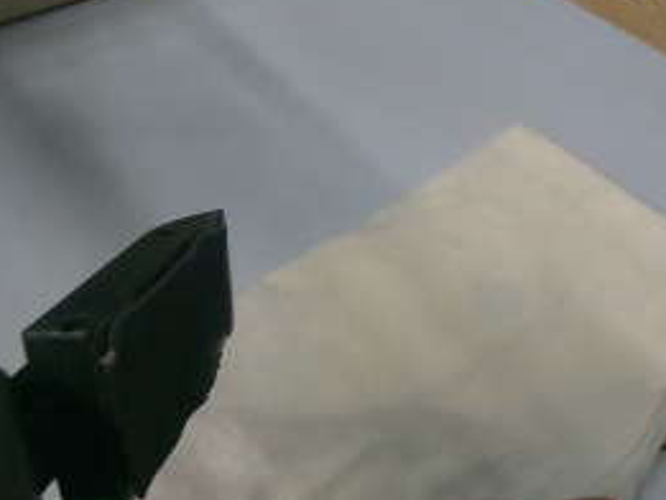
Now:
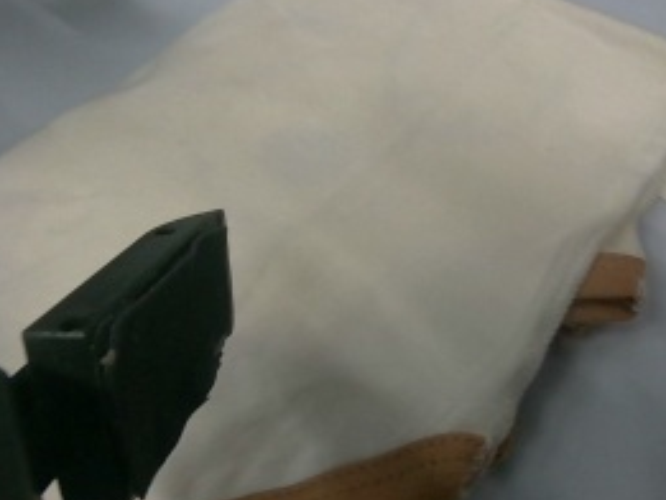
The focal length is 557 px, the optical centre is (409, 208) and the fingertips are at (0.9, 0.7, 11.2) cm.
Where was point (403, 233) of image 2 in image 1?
[562, 364]
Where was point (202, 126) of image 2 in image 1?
[426, 265]
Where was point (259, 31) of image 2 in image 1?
[460, 202]
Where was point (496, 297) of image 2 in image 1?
[624, 417]
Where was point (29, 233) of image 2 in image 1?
[313, 319]
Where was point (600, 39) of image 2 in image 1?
out of view
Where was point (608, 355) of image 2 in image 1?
out of view
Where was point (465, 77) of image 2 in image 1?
[599, 261]
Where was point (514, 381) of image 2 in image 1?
[637, 471]
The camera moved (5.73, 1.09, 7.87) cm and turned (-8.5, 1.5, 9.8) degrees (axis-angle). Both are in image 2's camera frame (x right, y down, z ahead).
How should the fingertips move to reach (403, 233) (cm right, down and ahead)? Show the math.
Match in image 1: (562, 364)
Lens distortion: small
With the camera's turn undone = (562, 364) rotated by (8.5, -1.5, -9.8) degrees = (559, 252)
Parallax in x = 559 − 403 = 156 px
Pixels from centre = 559 − 409 = 150 px
Depth = (focal length × move right − pixels from centre × move ahead) ÷ parallax = (557 × 5.73 − 150 × 7.87) ÷ 156 = (3191.61 − 1180.5) ÷ 156 = 2011.11 ÷ 156 = 12.9 cm
Right of the camera = (x − centre x) × depth ÷ focal length = (403 − 409) × 12.9 ÷ 557 = -0.1 cm
Down from the camera = (y − centre y) × depth ÷ focal length = (233 − 208) × 12.9 ÷ 557 = 0.6 cm
From the fingertips = (right, down, depth) − fingertips = (-0.1, 0.6, 12.9) − (0.9, 0.7, 11.2) = (-1.0, -0.1, 1.7) cm
Between the fingers? no
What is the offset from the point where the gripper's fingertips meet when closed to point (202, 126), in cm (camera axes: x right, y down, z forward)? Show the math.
Match in image 1: (426, 265)
Lens distortion: small
With the camera's turn undone = (426, 265) rotated by (8.5, -1.5, -9.8) degrees = (414, 180)
Parallax in x = 414 − 202 = 212 px
Pixels from centre = 414 − 409 = 5 px
Depth = (focal length × move right − pixels from centre × move ahead) ÷ parallax = (557 × 5.73 − 5 × 7.87) ÷ 212 = (3191.61 − 39.35) ÷ 212 = 3152.26 ÷ 212 = 14.9 cm
Right of the camera = (x − centre x) × depth ÷ focal length = (202 − 409) × 14.9 ÷ 557 = -5.5 cm
Down from the camera = (y − centre y) × depth ÷ focal length = (126 − 208) × 14.9 ÷ 557 = -2.2 cm
From the fingertips = (right, down, depth) − fingertips = (-5.5, -2.2, 14.9) − (0.9, 0.7, 11.2) = (-6.4, -2.9, 3.7) cm
Between the fingers? no
